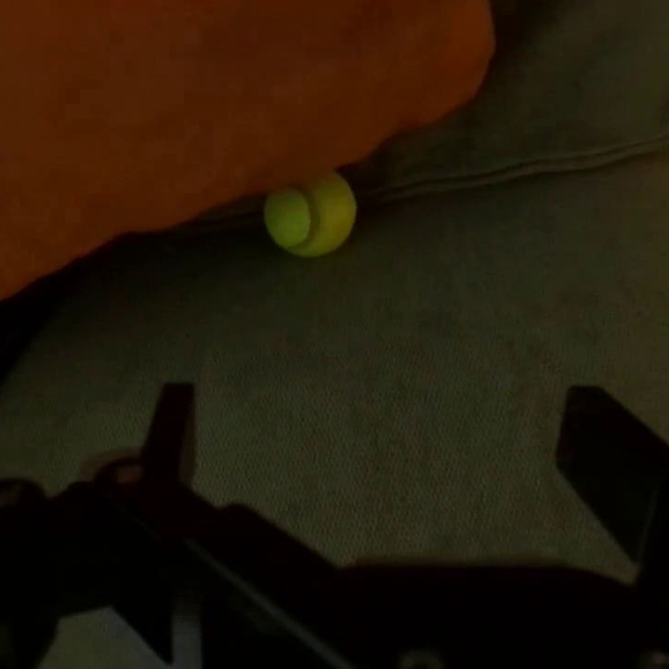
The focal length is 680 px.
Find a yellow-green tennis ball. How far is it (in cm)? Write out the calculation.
Position in the image: (307, 210)
Endpoints: (269, 232), (355, 203)
Size in the image = √((355 − 269)² + (232 − 203)²) = 91 px
Real size ≈ 5.8 cm
Depth = focal length × real size / size in the image = 680 × 5.8 / 91 = 43.3 cm
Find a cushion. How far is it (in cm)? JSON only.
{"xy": [386, 359], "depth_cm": 40.8}
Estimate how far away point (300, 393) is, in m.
0.412
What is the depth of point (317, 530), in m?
0.382
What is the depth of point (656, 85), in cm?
42.0
